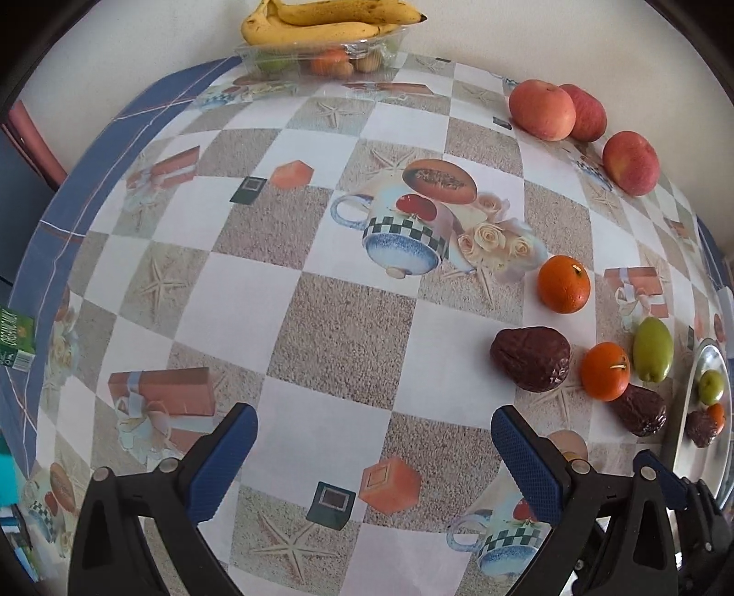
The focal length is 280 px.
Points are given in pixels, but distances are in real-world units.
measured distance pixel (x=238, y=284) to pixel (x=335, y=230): 64 millimeters
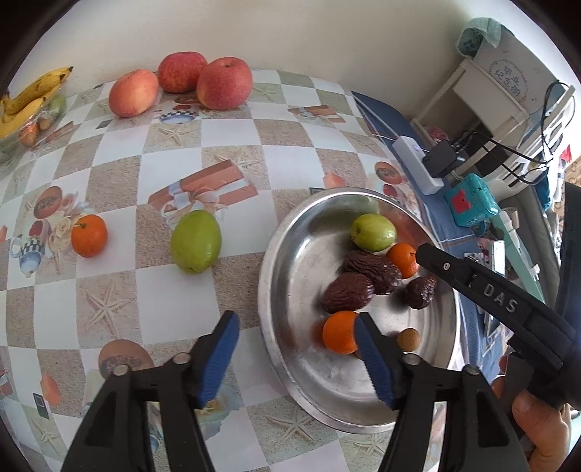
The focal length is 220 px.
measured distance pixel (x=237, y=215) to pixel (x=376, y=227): 126 millimeters
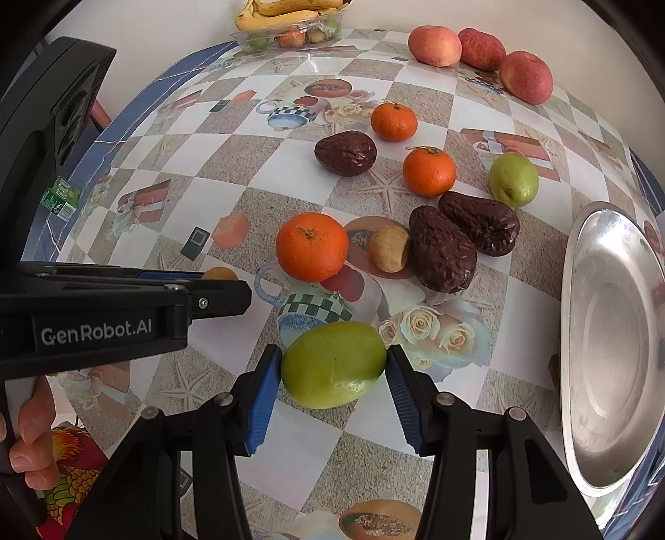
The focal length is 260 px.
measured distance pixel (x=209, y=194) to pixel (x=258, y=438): 183 millimeters
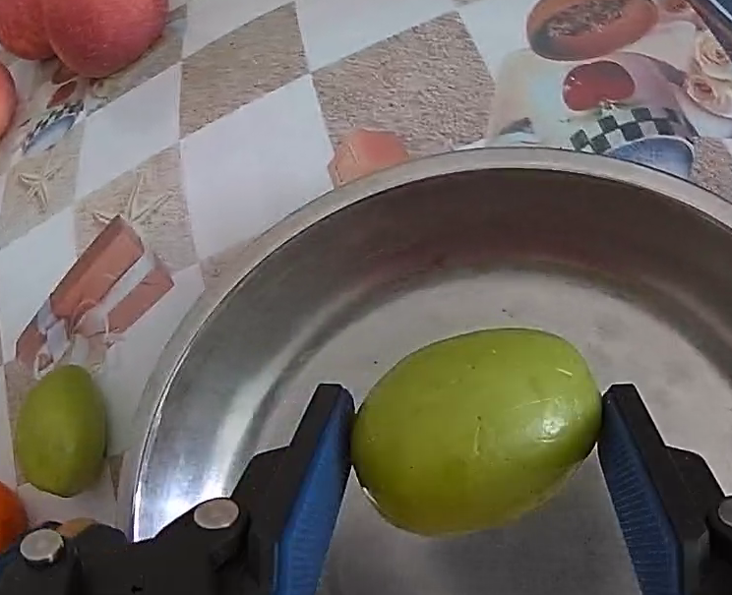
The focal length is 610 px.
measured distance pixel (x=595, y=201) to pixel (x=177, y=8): 268 millimeters
